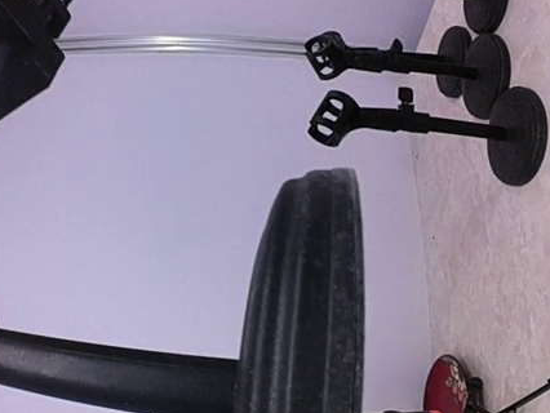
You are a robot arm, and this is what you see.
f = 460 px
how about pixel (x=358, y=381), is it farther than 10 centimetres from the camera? Nope
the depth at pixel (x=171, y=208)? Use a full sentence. The camera's distance to pixel (x=171, y=208) comes out to 77.8 centimetres.
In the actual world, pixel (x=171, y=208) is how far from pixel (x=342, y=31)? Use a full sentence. The distance of pixel (x=171, y=208) from pixel (x=342, y=31) is about 51.9 centimetres.
